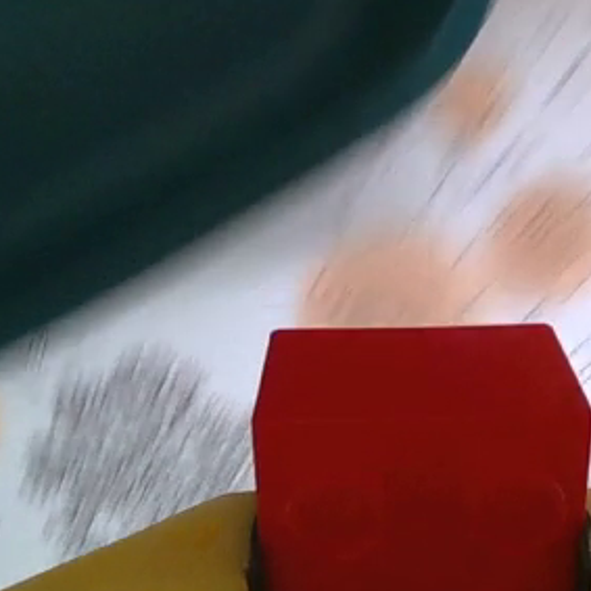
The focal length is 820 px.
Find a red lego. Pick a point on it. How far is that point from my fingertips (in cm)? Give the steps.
Where the fingertips would meet: pixel (417, 537), depth ≈ 9.4 cm
Red lego: pixel (424, 452), depth ≈ 7.2 cm
Forward = object depth - fingertip depth = 7.2 - 9.4 = -2.2 cm
Right of the fingertips ≈ 0.0 cm
Down from the fingertips ≈ -1.5 cm
Distance = sqrt(forward^2 + right^2 + down^2) = sqrt((-2.2)^2 + 0.0^2 + (-1.5)^2) = 2.7 cm
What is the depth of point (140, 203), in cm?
16.6
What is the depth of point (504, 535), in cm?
7.3
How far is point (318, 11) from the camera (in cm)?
17.2
